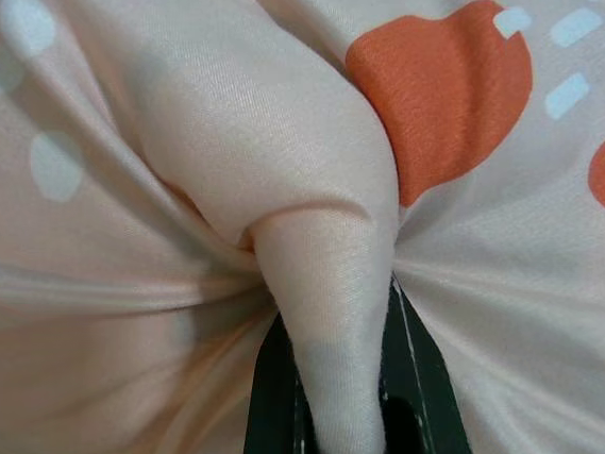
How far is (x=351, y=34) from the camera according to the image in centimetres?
8.1

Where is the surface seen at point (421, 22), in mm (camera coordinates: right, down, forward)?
(25, -42, 89)

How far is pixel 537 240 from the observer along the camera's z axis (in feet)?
0.309

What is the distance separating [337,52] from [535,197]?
0.173ft

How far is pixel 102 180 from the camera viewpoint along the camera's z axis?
82 mm

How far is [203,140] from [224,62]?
14mm

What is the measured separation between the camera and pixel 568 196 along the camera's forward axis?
9.4cm

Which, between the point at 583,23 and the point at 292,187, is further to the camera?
the point at 583,23

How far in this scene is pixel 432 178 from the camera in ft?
0.290

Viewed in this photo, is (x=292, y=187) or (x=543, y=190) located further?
(x=543, y=190)

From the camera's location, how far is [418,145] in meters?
0.084

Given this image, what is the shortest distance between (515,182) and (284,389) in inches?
2.52

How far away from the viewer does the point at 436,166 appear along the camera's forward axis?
0.088m

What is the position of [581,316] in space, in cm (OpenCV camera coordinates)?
(6.1, 2.0, 9.6)

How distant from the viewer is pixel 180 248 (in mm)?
86

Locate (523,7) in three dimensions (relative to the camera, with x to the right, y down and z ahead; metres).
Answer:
(0.048, -0.048, 0.094)

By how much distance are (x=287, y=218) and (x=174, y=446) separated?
0.198 feet

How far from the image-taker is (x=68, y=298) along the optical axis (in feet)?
0.290

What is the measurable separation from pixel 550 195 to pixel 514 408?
0.046 meters

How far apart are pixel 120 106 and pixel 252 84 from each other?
0.026m

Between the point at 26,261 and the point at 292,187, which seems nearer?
the point at 292,187
